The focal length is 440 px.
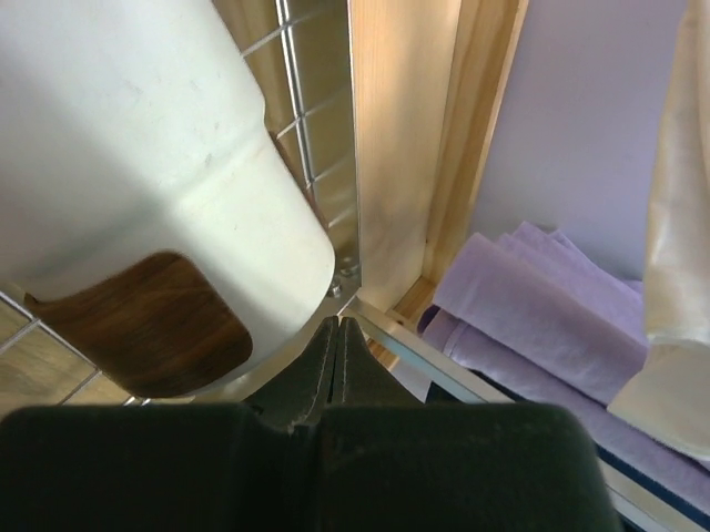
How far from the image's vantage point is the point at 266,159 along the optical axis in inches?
3.51

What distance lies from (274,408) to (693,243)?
0.654ft

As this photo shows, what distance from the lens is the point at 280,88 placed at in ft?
0.563

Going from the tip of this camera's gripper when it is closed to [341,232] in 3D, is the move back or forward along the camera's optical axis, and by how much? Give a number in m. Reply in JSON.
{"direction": "forward", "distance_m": 0.099}

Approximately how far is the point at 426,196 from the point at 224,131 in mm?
430

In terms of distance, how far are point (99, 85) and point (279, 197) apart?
38mm

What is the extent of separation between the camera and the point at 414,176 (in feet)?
1.431

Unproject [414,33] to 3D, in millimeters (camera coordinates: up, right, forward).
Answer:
(164, 39, 302)

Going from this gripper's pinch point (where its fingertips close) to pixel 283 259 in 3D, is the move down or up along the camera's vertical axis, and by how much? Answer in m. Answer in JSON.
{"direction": "up", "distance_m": 0.021}

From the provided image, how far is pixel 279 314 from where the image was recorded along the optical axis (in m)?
0.101

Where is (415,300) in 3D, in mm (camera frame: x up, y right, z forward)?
(-47, 83, 630)

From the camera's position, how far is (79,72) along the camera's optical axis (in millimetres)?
62

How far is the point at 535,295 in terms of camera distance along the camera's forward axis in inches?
10.40

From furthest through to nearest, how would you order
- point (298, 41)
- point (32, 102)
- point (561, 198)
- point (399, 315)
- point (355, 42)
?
1. point (399, 315)
2. point (561, 198)
3. point (355, 42)
4. point (298, 41)
5. point (32, 102)

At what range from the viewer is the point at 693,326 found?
6.62 inches

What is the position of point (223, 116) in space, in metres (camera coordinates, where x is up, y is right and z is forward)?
(0.027, -0.024, 0.078)

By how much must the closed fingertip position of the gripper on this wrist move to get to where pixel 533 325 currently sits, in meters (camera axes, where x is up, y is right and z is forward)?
(-0.015, 0.111, 0.112)

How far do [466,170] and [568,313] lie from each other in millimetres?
236

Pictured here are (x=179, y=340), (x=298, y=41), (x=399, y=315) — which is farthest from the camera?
(x=399, y=315)

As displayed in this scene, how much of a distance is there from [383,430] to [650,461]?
0.965 ft

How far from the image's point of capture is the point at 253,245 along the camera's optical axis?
8.9 centimetres

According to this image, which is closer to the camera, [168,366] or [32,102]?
[32,102]

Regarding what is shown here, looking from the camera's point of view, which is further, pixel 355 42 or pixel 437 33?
pixel 437 33

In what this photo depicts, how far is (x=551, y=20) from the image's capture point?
32.2 cm

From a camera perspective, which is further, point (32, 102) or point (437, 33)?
point (437, 33)

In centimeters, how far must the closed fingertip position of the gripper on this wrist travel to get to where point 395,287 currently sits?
43.0

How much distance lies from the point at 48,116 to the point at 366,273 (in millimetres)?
406
